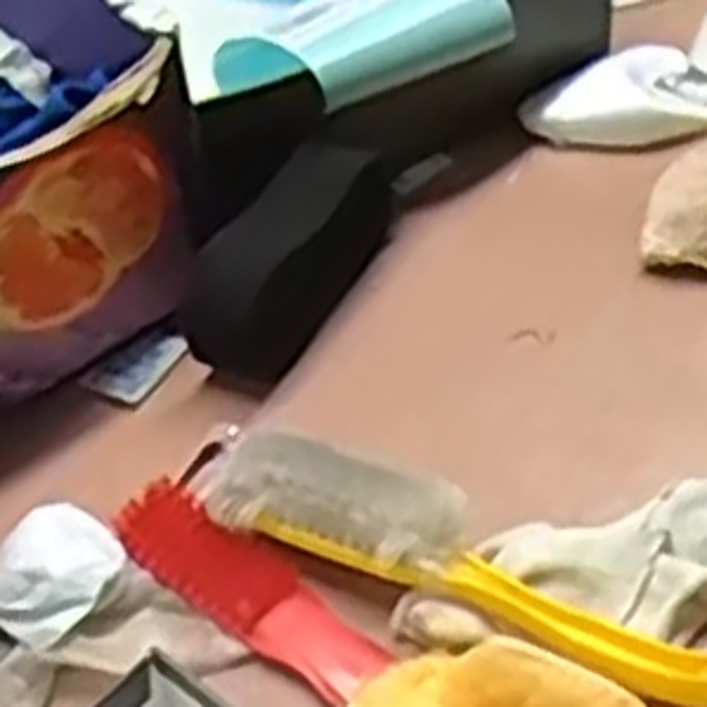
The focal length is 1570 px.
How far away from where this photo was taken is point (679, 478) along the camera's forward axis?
2.174 feet

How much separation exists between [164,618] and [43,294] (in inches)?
6.03

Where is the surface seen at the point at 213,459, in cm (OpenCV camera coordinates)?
(-5.9, 4.5, 66.3)

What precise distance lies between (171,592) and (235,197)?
186 millimetres

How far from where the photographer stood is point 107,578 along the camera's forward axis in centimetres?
61.9

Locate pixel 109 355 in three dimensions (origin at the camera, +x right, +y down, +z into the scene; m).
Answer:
(-0.113, 0.001, 0.729)

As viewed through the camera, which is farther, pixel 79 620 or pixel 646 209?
pixel 646 209

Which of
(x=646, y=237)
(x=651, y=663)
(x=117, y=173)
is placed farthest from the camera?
(x=646, y=237)

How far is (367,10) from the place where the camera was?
0.745 meters

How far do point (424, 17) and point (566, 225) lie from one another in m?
0.122

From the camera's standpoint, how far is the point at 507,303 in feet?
2.412

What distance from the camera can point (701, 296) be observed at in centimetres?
72.6

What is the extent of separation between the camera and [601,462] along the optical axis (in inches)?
26.48

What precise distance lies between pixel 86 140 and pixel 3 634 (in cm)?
20.1

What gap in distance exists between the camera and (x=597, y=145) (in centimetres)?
79.5

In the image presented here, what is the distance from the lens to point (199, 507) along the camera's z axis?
642 millimetres

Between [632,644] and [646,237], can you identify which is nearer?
[632,644]

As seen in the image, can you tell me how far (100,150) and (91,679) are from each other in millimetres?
215

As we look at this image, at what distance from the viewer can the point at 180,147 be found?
26.98 inches

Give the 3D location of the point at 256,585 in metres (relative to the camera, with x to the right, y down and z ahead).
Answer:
(-0.038, 0.092, 0.619)

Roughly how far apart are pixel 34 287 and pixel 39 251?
0.018 meters

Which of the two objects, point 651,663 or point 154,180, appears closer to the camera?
point 651,663

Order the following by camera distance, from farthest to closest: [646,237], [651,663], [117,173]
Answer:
[646,237], [117,173], [651,663]
